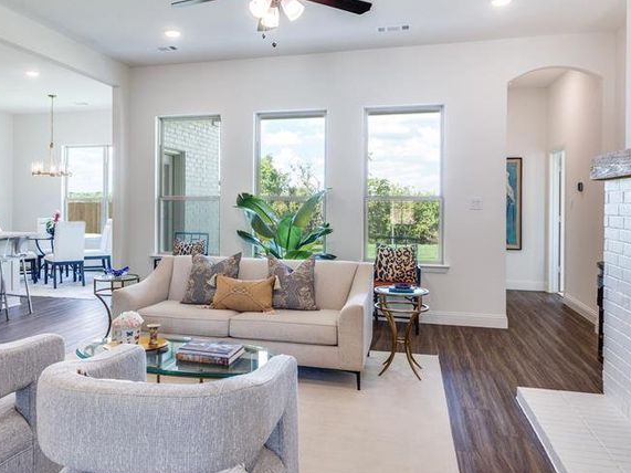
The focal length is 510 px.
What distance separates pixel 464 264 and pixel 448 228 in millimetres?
418

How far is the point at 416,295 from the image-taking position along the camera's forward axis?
12.9 ft

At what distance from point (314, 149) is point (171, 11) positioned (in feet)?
7.60

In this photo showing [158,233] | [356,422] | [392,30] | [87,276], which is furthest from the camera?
[87,276]

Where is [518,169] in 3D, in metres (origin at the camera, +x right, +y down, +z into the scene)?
(2.91, -0.99, 7.79)

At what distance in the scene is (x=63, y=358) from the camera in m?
2.03

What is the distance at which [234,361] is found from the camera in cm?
280

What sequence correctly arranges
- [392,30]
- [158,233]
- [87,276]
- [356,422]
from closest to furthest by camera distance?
[356,422]
[392,30]
[158,233]
[87,276]

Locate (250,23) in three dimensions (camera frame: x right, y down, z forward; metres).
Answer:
(-0.62, -2.03, 4.71)

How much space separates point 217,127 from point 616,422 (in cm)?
484

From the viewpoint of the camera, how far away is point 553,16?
478cm

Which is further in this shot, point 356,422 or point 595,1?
point 595,1

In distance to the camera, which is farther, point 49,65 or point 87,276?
point 87,276

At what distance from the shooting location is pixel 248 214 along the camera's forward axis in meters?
5.68

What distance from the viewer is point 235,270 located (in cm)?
422

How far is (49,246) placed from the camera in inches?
338

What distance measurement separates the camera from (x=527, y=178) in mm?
7797

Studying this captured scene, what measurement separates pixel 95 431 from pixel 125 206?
548 centimetres

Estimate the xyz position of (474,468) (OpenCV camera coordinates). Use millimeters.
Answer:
(749, 1107, 2672)

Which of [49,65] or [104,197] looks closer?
[49,65]

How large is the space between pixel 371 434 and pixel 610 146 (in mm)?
4098

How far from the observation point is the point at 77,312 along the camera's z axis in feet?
19.0

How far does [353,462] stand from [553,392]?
1.56m
